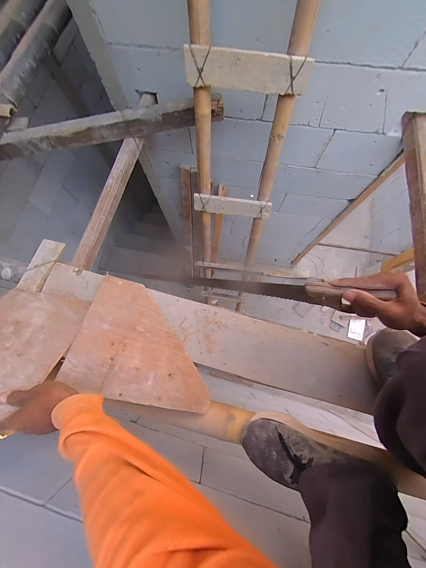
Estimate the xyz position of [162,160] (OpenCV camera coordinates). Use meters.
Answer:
(-0.275, -0.676, 1.169)

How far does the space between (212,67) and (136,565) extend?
881 millimetres

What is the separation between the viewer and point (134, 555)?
6.72 inches

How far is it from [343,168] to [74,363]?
1.295 metres

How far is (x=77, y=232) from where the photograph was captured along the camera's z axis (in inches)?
78.42

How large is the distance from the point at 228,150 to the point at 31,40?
82.7 centimetres

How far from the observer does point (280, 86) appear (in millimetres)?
572

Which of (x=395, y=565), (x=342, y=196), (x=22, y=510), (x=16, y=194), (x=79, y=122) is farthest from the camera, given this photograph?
(x=16, y=194)

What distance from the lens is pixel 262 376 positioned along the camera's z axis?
49.2 cm

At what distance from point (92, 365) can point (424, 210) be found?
1.054 metres

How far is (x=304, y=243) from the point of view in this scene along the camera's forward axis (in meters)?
1.795

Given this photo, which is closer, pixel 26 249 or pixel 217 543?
pixel 217 543

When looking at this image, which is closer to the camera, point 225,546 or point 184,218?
point 225,546

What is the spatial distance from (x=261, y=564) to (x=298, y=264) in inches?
91.04

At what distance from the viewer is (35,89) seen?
145.9cm

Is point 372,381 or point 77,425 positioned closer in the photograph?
point 77,425

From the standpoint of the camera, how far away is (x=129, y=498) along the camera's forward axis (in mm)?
211

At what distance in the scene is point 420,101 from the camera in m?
0.727

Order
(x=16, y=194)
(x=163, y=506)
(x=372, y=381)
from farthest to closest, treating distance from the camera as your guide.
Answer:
(x=16, y=194) > (x=372, y=381) > (x=163, y=506)

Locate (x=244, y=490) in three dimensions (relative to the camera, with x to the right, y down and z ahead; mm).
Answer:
(85, 558, 577)

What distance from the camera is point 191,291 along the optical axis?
2.355m

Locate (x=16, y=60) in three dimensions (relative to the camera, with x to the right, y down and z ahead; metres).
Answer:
(-0.738, -0.840, 0.800)

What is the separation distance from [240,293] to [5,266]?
1463mm
